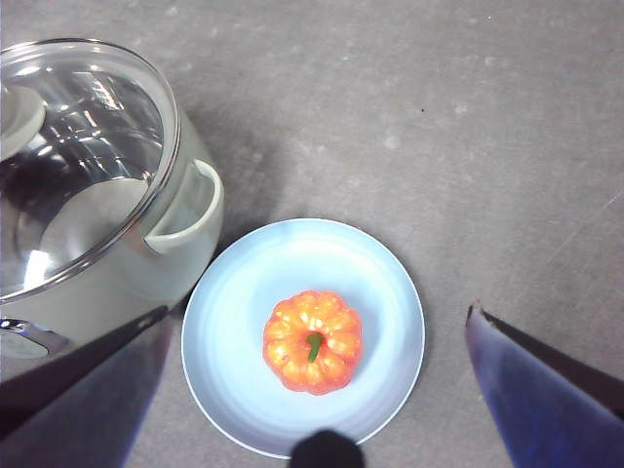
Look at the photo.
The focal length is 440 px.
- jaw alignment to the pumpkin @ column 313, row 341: Left 0.00 m / down 0.12 m.
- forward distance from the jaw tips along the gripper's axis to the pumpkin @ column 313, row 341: 0.16 m.
